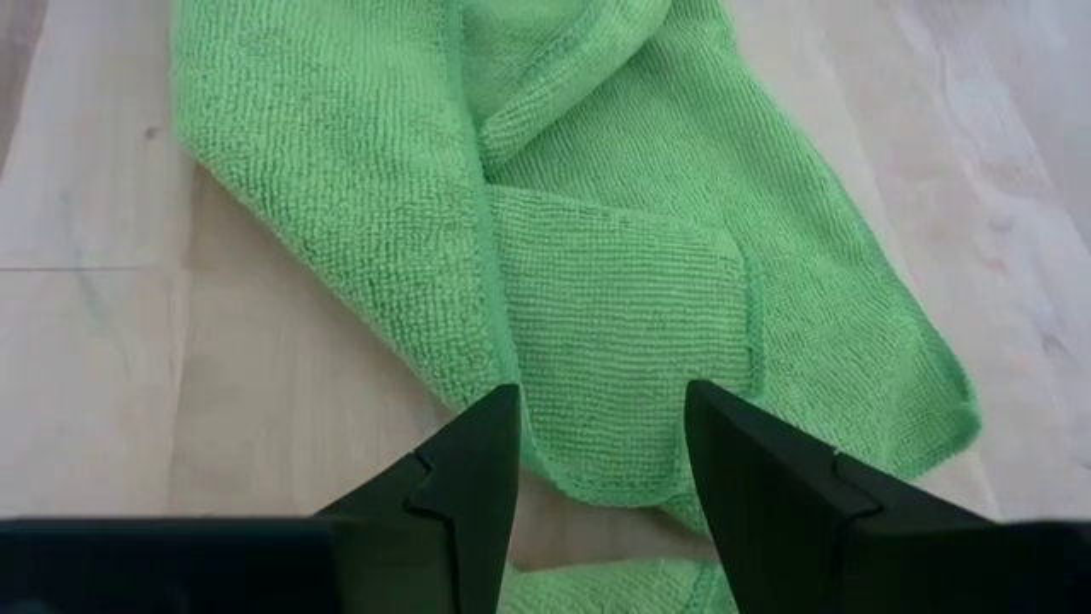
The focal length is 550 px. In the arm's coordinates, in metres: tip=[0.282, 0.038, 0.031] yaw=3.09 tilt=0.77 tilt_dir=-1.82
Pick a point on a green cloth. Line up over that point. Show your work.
Green cloth: at (588, 452)
Spot straight below the gripper: (568, 429)
Offset right in the picture ≈ 0.005 m
Offset up in the picture ≈ -0.005 m
Picture right, in the arm's axes = (cos(yaw), sin(yaw)) = (cos(3.09), sin(3.09)) = (-0.999, 0.052)
Picture up, in the arm's axes = (-sin(yaw), cos(yaw)) = (-0.052, -0.999)
Move = offset right * picture right + offset up * picture up = 0.005 * (-0.999, 0.052) + (-0.005) * (-0.052, -0.999) = (-0.005, 0.005) m
New position = tip + move = (0.282, 0.038) + (-0.005, 0.005) = (0.277, 0.043) m
Length of the move = sqrt((-0.005)^2 + 0.005^2) = 0.007 m
Lined up before moving (within 0.02 m)? 0.007 < 0.02, so yes
